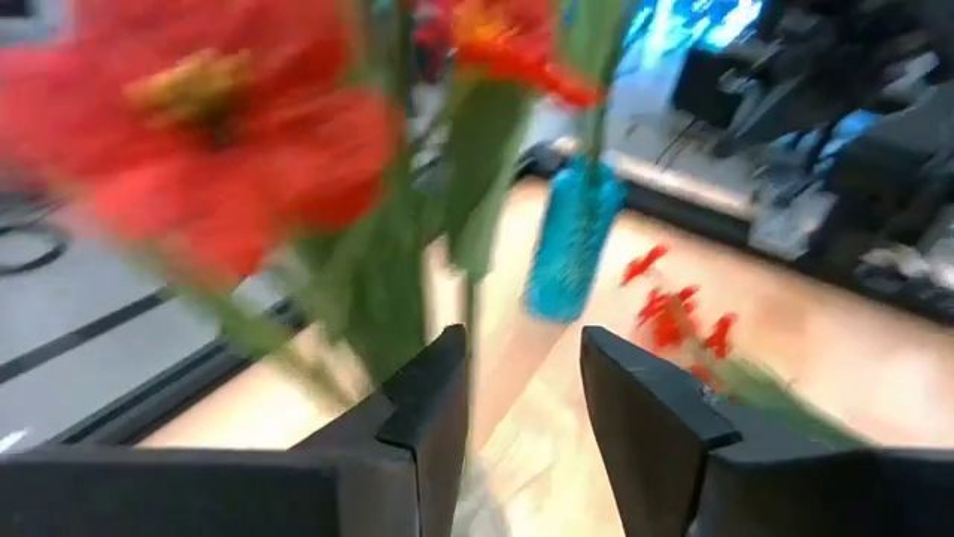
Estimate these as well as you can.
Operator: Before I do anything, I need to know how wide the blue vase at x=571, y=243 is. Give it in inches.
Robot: I'd put it at 1.9 inches.
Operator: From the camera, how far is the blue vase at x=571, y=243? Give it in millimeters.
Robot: Depth: 362 millimeters.
